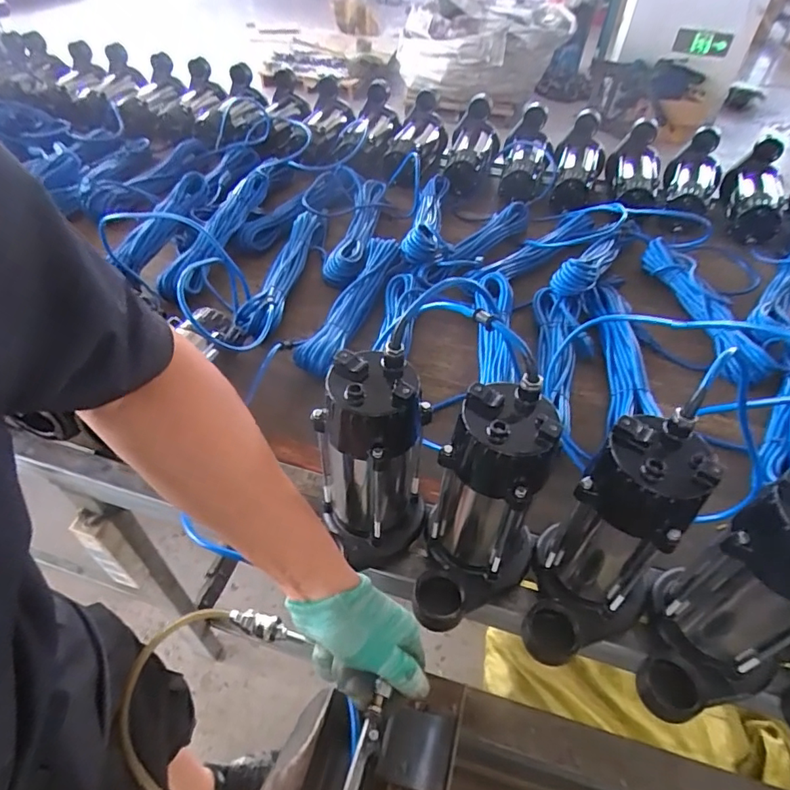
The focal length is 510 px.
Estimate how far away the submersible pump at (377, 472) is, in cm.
52.9
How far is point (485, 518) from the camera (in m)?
0.435
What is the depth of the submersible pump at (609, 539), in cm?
46.8
